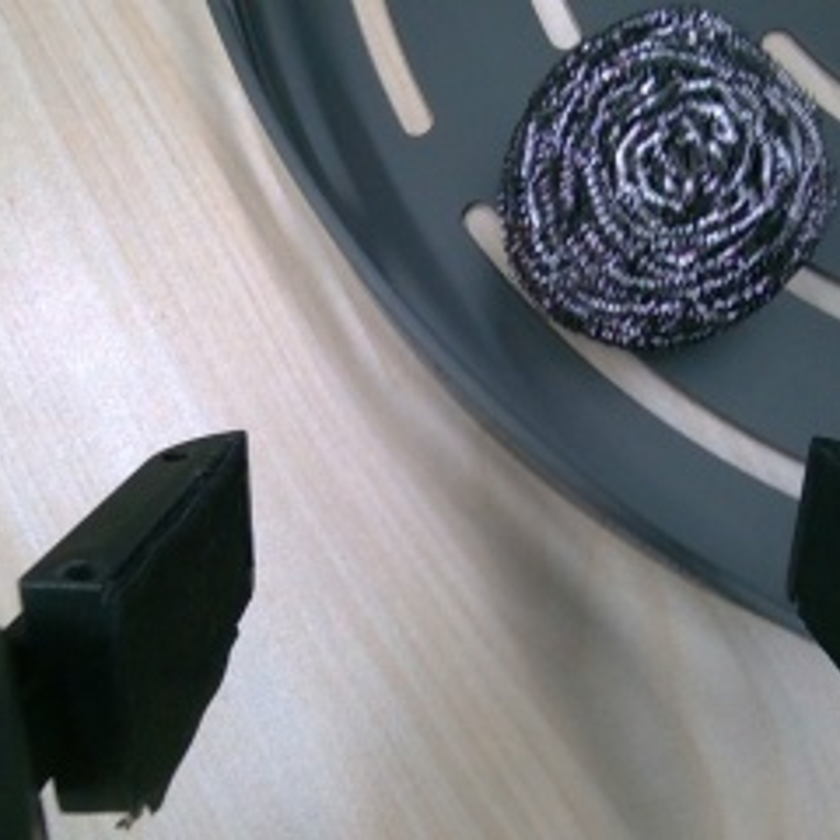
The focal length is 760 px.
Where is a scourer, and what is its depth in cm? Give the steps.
Position in the image: (666, 169)
Edges: (539, 299), (781, 72)
Size in the image = sqrt((781 - 539)^2 + (299 - 72)^2) = 332 px
True size ≈ 5.8 cm
Distance = focal length * true size / size in the image = 760 * 5.8 / 332 = 13.3 cm
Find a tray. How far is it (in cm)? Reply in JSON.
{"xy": [477, 71], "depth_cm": 17.5}
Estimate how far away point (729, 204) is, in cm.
13.1
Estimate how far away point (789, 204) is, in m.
0.131
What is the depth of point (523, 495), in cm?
16.7
